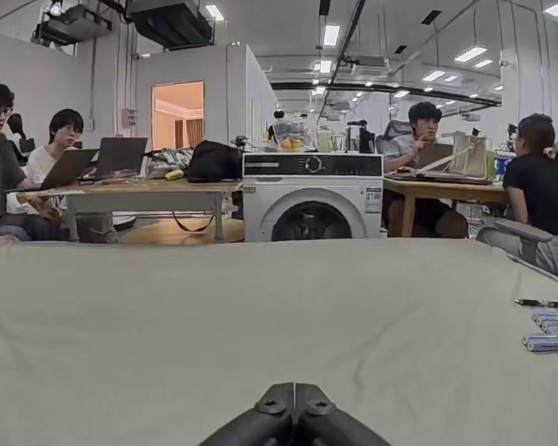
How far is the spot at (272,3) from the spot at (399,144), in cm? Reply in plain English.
The spot at (272,3) and the spot at (399,144) are 688 centimeters apart.
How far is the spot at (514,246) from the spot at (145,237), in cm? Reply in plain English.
The spot at (514,246) and the spot at (145,237) are 173 centimeters apart.
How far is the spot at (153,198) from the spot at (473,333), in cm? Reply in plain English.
The spot at (153,198) and the spot at (473,333) are 124 centimeters apart.
